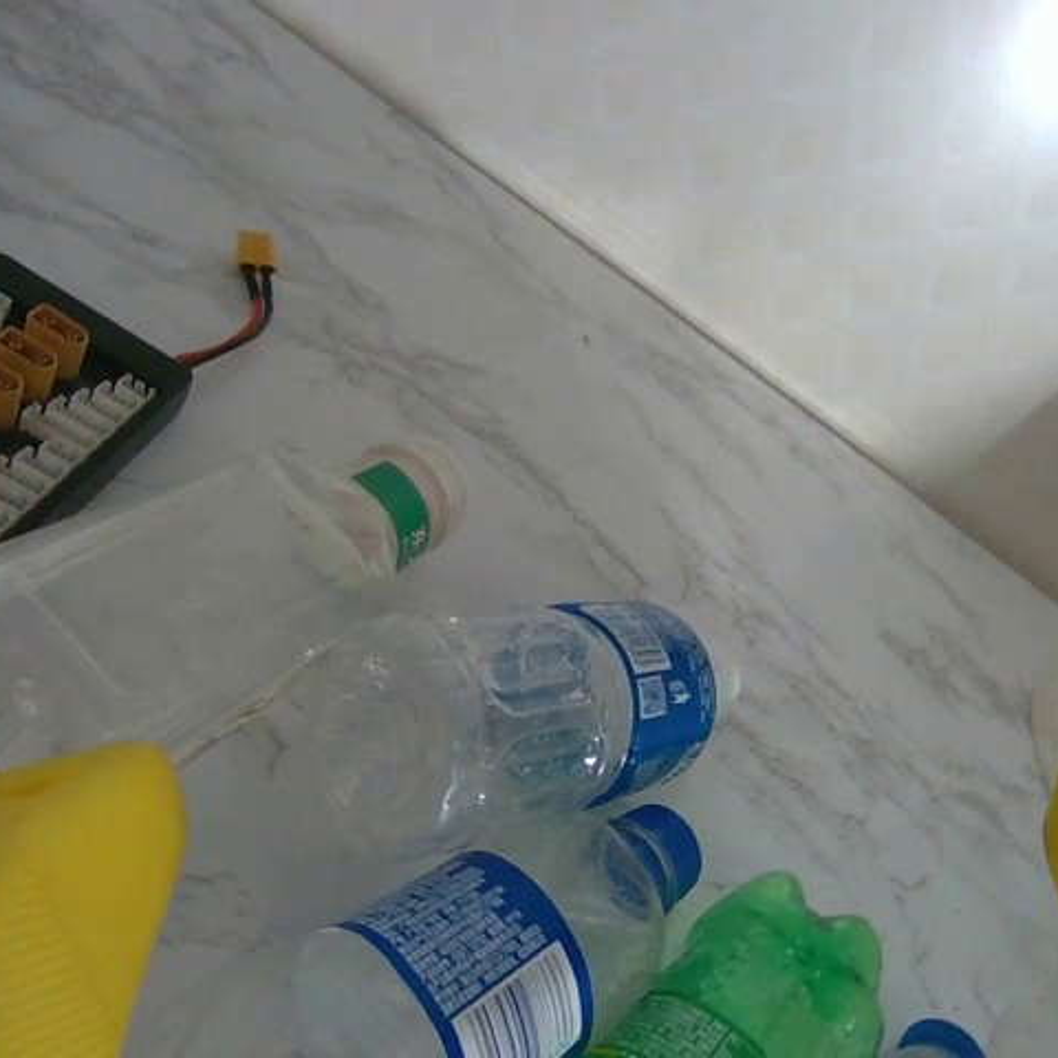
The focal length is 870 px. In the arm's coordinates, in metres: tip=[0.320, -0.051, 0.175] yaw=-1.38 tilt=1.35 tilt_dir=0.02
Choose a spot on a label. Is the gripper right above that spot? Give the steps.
Label: at (472, 935)
Spot straight below the gripper: below the picture
Error right in the picture ≈ 0.034 m
Error up in the picture ≈ 0.020 m
Picture right, in the arm's axes = (cos(yaw), sin(yaw)) = (cos(-1.38), sin(-1.38)) = (0.190, -0.982)
Picture up, in the arm's axes = (-sin(yaw), cos(yaw)) = (0.982, 0.190)
Move = error right × picture right + error up × picture up = 0.034 × (0.190, -0.982) + 0.020 × (0.982, 0.190) = (0.026, -0.030) m
Target = tip + move = (0.320, -0.051) + (0.026, -0.030) = (0.346, -0.081) m
Length of the move = √(0.026² + (-0.030)²) = 0.040 m
Lined up (within 0.02 m)? 0.040 ≥ 0.02, so no
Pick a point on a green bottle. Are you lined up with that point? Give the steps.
Green bottle: at (772, 979)
Spot straight below the gripper: below the picture
Error right in the picture ≈ 0.136 m
Error up in the picture ≈ 0.033 m
Picture right, in the arm's axes = (cos(yaw), sin(yaw)) = (cos(-1.38), sin(-1.38)) = (0.190, -0.982)
Picture up, in the arm's axes = (-sin(yaw), cos(yaw)) = (0.982, 0.190)
Move = error right × picture right + error up × picture up = 0.136 × (0.190, -0.982) + 0.033 × (0.982, 0.190) = (0.058, -0.127) m
Target = tip + move = (0.320, -0.051) + (0.058, -0.127) = (0.378, -0.178) m
Length of the move = √(0.058² + (-0.127)²) = 0.140 m
Lined up (within 0.02 m)? 0.140 ≥ 0.02, so no
